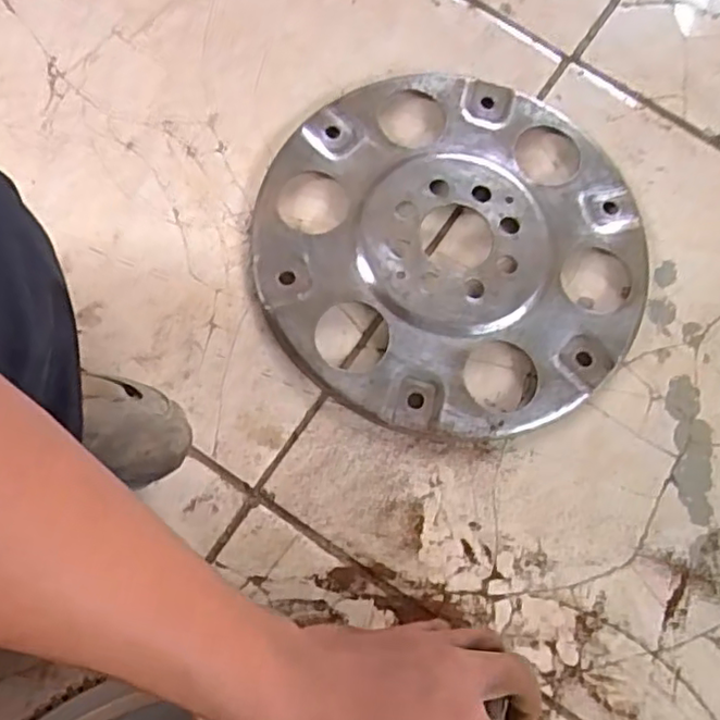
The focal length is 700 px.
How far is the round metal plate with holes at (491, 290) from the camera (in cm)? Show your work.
Endpoints: (249, 261), (650, 261)
Real size ~ 27.2 cm
Size in pixels = 650 - 249 = 401 px
Distance = focal length * real size / size in pixels = 700 * 27.2 / 401 = 47.5 cm
